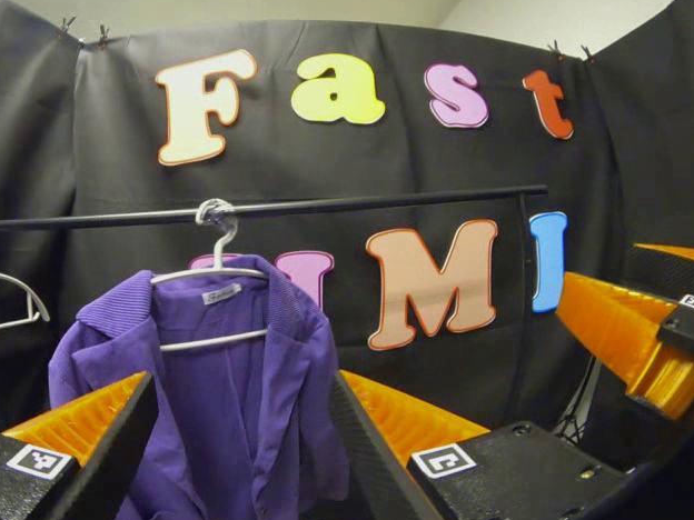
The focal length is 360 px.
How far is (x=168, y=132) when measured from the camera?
27.51 inches

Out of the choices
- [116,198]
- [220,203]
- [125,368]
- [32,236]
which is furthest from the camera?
[116,198]

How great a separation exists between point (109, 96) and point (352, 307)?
868 millimetres

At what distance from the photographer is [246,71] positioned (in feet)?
2.361

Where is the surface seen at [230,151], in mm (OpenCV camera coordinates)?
(-250, -271, 716)

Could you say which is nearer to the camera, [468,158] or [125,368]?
[125,368]

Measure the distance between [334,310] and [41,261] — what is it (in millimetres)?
642

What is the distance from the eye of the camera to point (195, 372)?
1.185ft

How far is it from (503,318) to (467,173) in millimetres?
396

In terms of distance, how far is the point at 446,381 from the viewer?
2.515 ft

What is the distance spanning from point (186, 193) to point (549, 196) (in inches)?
36.53

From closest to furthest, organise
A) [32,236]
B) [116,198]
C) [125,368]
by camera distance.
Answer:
[125,368]
[32,236]
[116,198]

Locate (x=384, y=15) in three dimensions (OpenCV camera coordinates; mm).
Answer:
(274, -1262, 1300)

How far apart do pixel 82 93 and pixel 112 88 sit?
95 mm

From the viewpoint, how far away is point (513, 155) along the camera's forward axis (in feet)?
2.795

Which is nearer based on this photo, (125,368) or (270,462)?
(125,368)

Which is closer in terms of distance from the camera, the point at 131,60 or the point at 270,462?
the point at 270,462

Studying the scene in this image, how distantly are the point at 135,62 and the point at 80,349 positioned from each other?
3.035ft

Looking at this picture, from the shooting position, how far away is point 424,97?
80.3 centimetres

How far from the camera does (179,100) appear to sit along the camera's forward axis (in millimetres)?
701

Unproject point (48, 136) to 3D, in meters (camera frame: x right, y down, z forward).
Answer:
(-0.681, -0.317, 0.559)

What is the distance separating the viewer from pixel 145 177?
694mm

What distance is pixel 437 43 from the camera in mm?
836
